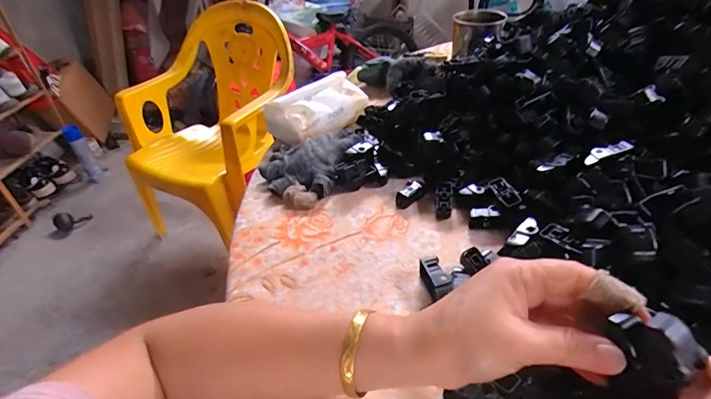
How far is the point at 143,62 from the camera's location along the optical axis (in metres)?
2.16

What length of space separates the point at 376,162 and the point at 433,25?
250.7cm

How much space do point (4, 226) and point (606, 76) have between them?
6.162ft

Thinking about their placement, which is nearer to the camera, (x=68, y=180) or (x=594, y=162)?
(x=594, y=162)

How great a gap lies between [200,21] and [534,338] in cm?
146.7

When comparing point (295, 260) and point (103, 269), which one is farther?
point (103, 269)

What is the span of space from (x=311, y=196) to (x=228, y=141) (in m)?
0.75

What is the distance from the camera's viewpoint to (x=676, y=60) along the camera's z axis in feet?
1.35

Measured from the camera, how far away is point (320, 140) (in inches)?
21.11

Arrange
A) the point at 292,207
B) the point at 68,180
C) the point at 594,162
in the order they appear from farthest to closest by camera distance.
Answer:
the point at 68,180 > the point at 292,207 > the point at 594,162

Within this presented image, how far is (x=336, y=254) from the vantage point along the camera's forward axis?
406mm

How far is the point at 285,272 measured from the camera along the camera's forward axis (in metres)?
0.39

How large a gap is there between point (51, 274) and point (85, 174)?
1.834ft

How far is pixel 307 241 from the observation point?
0.43 m

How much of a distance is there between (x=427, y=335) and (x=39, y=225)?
1.79 metres

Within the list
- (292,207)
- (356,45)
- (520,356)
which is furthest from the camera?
(356,45)

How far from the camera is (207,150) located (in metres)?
1.40

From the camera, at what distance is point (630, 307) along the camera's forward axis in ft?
0.67

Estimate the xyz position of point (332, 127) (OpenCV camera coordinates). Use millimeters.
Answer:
(-34, -107, 583)

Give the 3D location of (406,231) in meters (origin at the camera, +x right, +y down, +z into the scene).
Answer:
(0.055, 0.034, 0.425)

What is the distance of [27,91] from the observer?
142.4cm

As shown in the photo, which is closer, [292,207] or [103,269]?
[292,207]

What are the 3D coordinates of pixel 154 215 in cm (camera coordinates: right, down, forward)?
(-72.9, 5.9, 142.8)
